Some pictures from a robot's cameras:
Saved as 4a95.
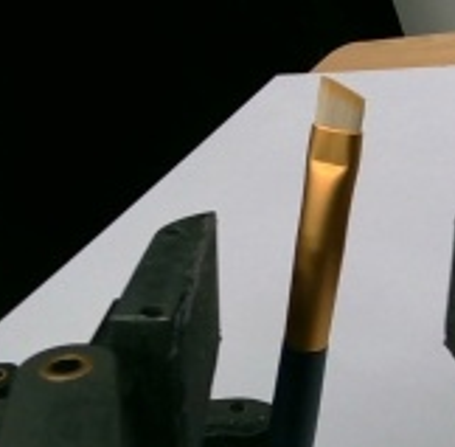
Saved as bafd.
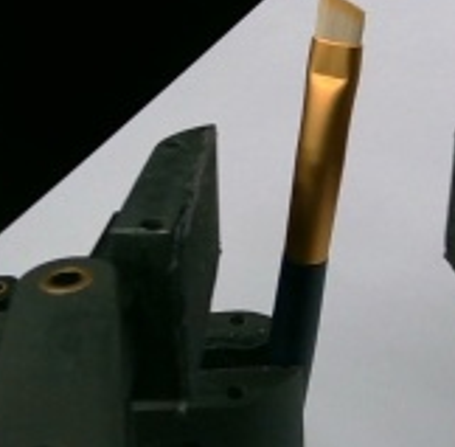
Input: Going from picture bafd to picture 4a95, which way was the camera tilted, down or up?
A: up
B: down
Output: A
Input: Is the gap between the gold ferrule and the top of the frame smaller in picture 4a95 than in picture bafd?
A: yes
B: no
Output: B
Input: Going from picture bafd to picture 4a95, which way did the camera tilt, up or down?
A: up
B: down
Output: A
